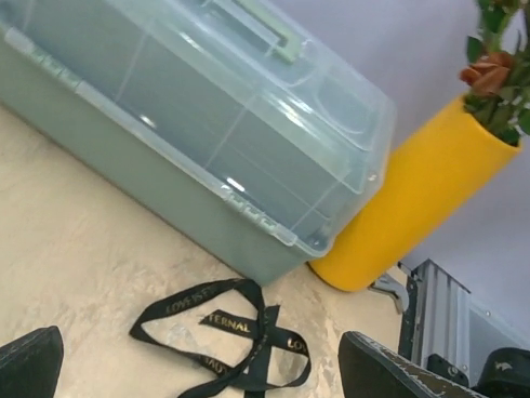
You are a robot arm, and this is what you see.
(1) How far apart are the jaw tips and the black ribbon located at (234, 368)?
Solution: 14.2 in
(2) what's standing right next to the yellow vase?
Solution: a pale green plastic box with a clear lid is next to it.
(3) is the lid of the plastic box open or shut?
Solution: the lid is shut.
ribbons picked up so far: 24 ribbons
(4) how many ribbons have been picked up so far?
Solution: 24 ribbons have been picked up so far.
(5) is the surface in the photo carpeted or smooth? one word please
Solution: smooth
